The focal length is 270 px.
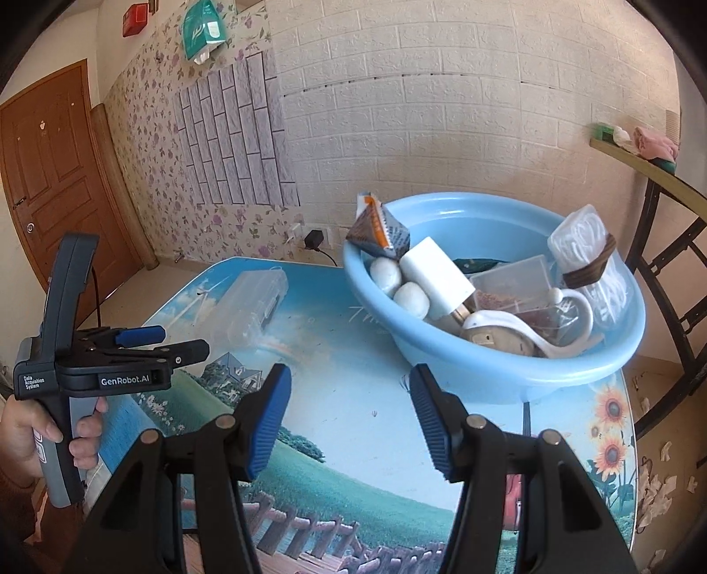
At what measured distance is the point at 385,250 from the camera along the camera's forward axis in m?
0.158

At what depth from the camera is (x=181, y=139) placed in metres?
0.916

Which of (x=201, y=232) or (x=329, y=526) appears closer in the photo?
(x=329, y=526)

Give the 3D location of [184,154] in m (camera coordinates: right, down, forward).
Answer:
(-0.783, -0.677, 0.968)

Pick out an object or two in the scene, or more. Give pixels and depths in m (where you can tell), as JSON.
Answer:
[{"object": "snack packet", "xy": [379, 230], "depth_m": 0.162}, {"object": "light blue basin", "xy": [507, 371], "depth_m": 0.097}, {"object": "white box", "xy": [442, 274], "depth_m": 0.152}, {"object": "clear case", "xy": [512, 282]}]

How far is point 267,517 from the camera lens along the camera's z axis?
127 millimetres

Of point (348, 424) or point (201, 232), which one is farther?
point (201, 232)

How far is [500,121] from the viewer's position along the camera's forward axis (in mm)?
475

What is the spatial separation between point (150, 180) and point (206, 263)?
26.72 inches

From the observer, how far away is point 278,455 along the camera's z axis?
0.166 metres

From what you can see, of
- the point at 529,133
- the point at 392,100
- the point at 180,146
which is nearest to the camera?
the point at 529,133

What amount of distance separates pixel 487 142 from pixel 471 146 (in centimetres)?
4.5

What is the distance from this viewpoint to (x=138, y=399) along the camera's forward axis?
20.4 cm

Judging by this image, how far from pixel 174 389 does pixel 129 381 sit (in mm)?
111

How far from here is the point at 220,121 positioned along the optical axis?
0.792m

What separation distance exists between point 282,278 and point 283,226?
2.493ft

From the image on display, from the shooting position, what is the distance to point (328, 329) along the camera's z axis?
26.6cm

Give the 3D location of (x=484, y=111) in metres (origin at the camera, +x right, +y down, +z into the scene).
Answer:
(0.324, -0.449, 0.478)
